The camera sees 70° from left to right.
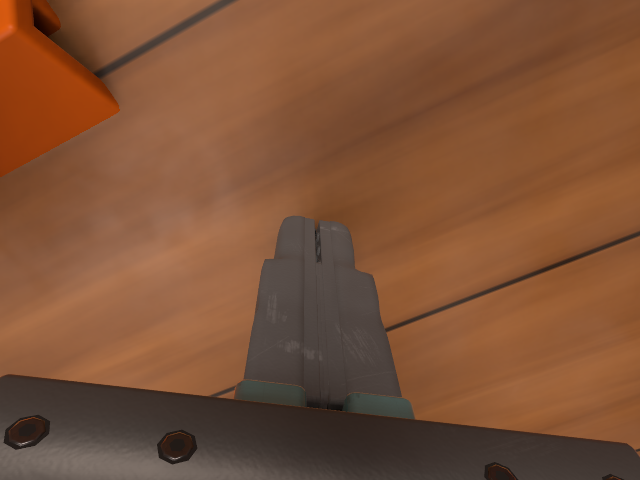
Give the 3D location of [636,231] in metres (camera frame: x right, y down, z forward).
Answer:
(0.124, -0.003, 0.178)

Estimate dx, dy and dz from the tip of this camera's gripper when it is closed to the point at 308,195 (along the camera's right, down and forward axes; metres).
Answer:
(-0.001, -0.021, 0.014)

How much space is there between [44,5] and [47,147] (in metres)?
0.04

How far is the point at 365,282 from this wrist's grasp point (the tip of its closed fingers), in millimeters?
40

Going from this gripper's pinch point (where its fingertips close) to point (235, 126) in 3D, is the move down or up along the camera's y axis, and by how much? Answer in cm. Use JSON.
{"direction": "up", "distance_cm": 4.4}

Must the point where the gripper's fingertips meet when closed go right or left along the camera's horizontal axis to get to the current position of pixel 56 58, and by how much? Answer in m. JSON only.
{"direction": "left", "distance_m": 0.070}

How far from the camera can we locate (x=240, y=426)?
0.06 metres

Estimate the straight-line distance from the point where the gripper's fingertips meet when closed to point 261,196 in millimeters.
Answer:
31

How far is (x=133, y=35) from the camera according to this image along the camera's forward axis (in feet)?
0.46

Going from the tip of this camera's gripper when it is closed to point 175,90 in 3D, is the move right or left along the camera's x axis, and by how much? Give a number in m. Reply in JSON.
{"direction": "left", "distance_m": 0.043}

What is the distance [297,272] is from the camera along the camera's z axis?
0.11 meters

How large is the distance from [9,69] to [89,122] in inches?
1.11

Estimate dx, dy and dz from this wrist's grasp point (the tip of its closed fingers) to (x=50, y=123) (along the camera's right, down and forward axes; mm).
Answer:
(-83, -43, -7)

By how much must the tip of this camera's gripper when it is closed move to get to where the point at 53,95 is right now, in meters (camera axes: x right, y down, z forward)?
(-0.077, -0.049, -0.016)

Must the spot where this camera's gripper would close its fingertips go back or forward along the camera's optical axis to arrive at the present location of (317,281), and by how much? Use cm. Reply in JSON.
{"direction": "back", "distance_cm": 3.9}

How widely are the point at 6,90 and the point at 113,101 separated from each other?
2.9cm

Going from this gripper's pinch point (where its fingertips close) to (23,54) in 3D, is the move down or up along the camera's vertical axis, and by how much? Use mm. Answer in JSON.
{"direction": "up", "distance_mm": 55}

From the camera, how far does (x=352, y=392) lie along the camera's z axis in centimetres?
8.2

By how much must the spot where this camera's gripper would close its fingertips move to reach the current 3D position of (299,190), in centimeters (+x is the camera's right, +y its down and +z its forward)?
(-0.4, -2.3, 1.2)

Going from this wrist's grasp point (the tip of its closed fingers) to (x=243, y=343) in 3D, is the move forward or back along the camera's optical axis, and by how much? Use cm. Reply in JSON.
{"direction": "forward", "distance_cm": 4.8}
